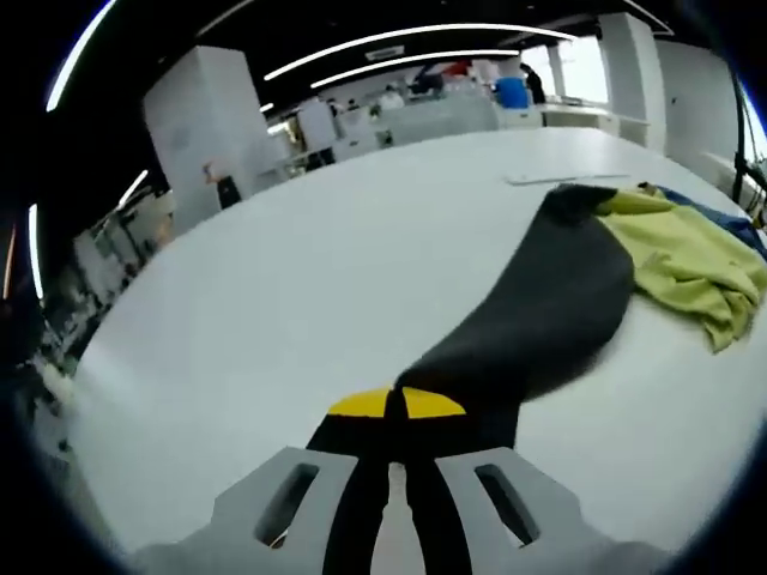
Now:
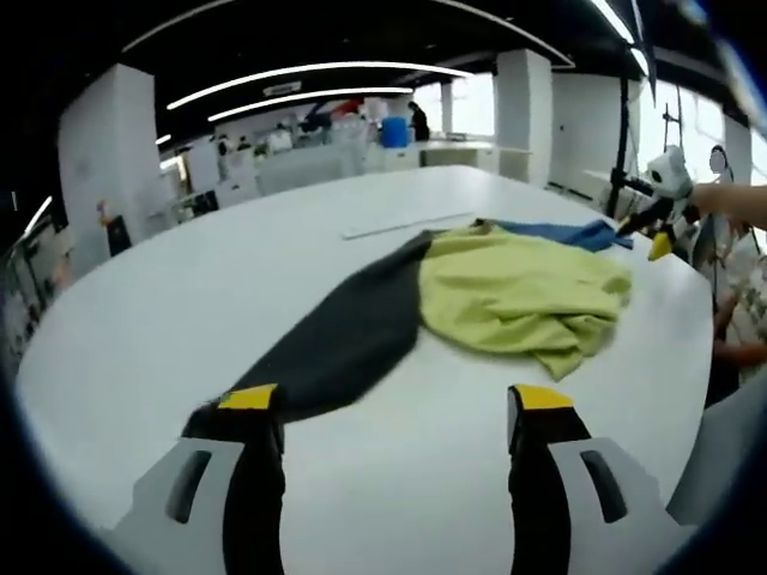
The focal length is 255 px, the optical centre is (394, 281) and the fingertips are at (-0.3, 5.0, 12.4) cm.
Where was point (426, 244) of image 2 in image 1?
[608, 197]
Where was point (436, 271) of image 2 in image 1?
[625, 227]
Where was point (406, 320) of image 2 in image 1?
[619, 269]
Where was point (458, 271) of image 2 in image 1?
[643, 228]
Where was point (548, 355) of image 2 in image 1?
[710, 323]
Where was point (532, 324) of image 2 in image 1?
[702, 287]
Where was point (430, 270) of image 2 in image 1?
[619, 225]
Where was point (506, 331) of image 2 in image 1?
[681, 289]
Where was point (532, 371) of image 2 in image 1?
[696, 336]
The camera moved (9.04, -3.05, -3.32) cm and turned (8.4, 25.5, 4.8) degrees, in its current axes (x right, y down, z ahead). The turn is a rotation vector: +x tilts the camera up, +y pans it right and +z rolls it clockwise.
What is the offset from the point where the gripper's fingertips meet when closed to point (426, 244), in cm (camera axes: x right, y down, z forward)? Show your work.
Same point in image 1: (608, 197)
Lens distortion: too large to triangulate
Depth by eye ≈ 36.0 cm
Right of the camera = (x - centre x) · depth / focal length = (426 - 394) · 36.0 / 255 = 4.5 cm
Down from the camera = (y - centre y) · depth / focal length = (244 - 281) · 36.0 / 255 = -5.2 cm
From the fingertips = (right, down, depth) - fingertips = (4.5, -5.2, 36.0) - (-0.3, 5.0, 12.4) = (4.8, -10.2, 23.6) cm
Would the fingertips close on that exact spot? no
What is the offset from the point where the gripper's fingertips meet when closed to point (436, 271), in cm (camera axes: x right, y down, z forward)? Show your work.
Same point in image 1: (625, 227)
Lens distortion: too large to triangulate
Depth by eye ≈ 32.5 cm
Right of the camera = (x - centre x) · depth / focal length = (436 - 394) · 32.5 / 255 = 5.4 cm
Down from the camera = (y - centre y) · depth / focal length = (271 - 281) · 32.5 / 255 = -1.3 cm
From the fingertips = (right, down, depth) - fingertips = (5.4, -1.3, 32.5) - (-0.3, 5.0, 12.4) = (5.7, -6.3, 20.1) cm
Would the fingertips close on that exact spot? no
